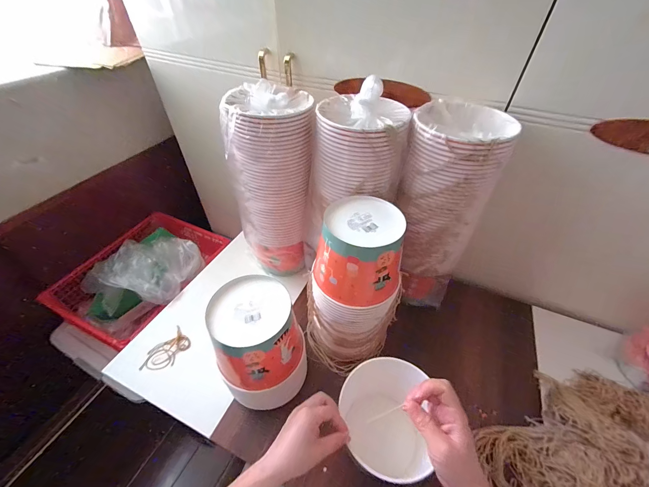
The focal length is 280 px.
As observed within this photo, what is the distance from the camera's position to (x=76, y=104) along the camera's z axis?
0.817 meters

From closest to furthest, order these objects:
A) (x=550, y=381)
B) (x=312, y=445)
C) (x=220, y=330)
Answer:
(x=312, y=445) → (x=220, y=330) → (x=550, y=381)

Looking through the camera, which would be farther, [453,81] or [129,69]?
[129,69]

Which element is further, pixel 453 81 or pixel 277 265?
pixel 277 265

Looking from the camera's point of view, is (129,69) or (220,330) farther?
(129,69)

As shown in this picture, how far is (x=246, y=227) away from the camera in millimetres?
675

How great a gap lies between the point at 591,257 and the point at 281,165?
75.6 cm

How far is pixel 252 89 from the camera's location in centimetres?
48.3

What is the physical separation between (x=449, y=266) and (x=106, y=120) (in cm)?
115.0

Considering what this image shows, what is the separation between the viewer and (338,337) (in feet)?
1.840

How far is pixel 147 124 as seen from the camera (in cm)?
107.7

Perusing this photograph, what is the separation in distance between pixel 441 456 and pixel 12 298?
113.4cm

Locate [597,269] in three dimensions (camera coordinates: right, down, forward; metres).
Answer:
(0.641, 0.060, 0.658)

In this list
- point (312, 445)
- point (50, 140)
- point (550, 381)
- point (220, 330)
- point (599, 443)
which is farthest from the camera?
point (50, 140)

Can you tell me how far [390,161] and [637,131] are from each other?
14.94 inches

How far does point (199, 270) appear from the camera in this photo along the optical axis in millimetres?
790

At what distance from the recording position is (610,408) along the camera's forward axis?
0.518m

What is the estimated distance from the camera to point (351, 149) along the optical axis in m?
0.455

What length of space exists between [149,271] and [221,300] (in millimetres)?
378

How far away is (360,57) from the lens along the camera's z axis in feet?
2.064

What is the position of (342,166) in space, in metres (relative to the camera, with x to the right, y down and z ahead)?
(0.031, -0.133, 0.481)

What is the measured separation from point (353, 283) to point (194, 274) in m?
0.518

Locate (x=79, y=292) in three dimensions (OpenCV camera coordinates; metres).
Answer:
(-0.769, 0.154, 0.880)
